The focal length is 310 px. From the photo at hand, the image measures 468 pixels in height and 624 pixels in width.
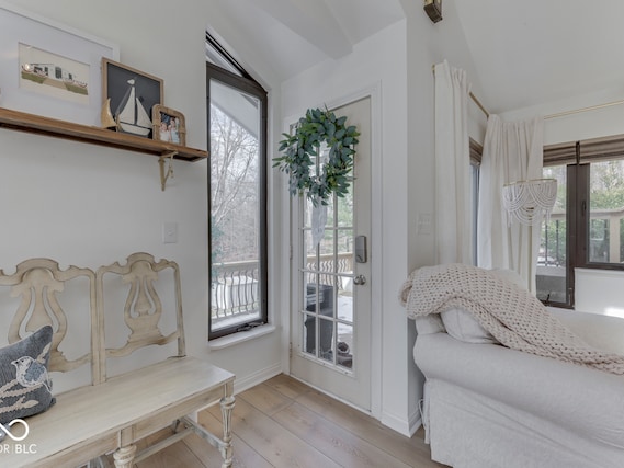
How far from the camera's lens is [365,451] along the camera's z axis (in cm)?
162

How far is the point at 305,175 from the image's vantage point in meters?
2.09

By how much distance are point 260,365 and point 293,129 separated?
1.84m

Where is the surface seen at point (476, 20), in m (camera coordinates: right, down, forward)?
(1.23, -1.60, 2.31)

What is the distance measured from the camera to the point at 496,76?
2704 mm

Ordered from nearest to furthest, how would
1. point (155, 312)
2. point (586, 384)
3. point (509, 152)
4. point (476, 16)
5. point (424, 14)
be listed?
1. point (586, 384)
2. point (155, 312)
3. point (424, 14)
4. point (476, 16)
5. point (509, 152)

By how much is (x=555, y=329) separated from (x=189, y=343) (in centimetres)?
187

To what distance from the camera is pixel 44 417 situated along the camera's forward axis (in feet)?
3.51

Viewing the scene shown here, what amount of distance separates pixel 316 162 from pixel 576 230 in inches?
96.6

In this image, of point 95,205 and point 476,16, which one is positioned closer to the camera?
point 95,205

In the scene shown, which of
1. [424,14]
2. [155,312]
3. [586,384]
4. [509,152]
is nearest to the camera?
[586,384]

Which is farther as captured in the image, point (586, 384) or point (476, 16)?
point (476, 16)

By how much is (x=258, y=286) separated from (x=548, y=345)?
183 centimetres

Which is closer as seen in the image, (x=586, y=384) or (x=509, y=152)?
(x=586, y=384)

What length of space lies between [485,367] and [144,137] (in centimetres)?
188

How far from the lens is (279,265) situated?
248cm

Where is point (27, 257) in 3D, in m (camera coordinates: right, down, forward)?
(-1.23, 0.10, 1.31)

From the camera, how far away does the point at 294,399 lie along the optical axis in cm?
211

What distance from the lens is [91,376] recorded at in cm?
143

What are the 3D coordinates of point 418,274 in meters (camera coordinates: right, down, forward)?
(0.56, 0.21, 1.62)

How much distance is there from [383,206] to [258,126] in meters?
1.21

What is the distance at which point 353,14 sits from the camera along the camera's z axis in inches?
72.6

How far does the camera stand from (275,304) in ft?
8.13
